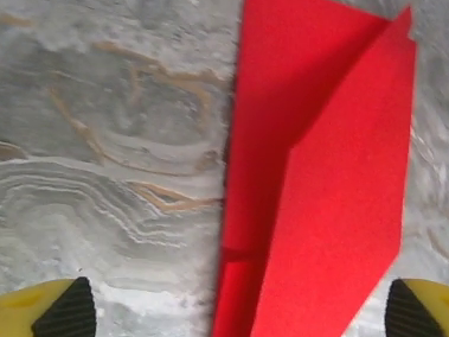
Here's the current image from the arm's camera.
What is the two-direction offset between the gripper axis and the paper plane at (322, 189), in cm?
3.2cm to the right, then 2.5cm down
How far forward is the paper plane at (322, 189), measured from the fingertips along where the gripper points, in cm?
Approx. 8.1cm
